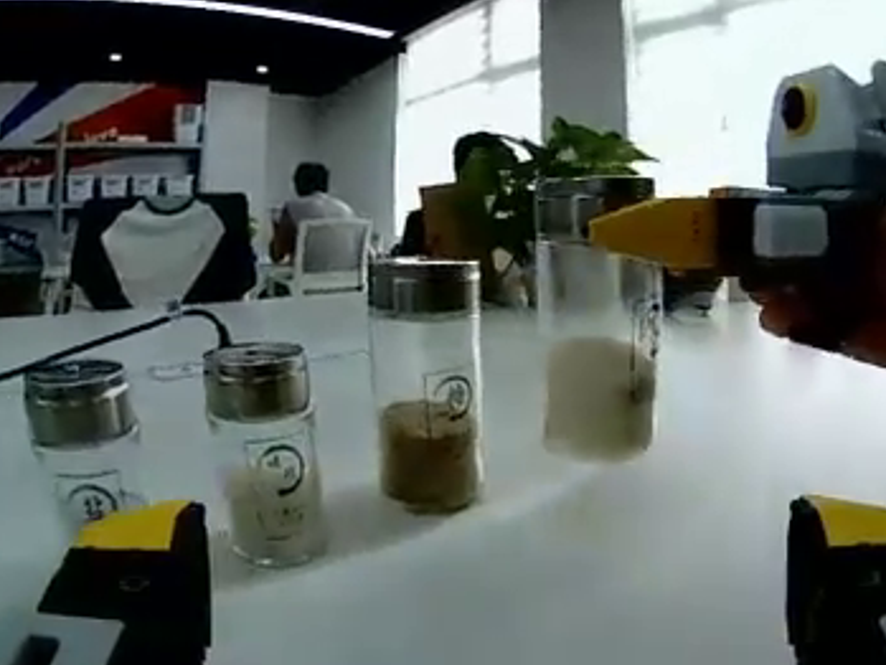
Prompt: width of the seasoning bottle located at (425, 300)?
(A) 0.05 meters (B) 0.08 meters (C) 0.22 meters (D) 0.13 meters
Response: A

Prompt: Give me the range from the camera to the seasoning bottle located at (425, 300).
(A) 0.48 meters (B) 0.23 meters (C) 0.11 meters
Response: B

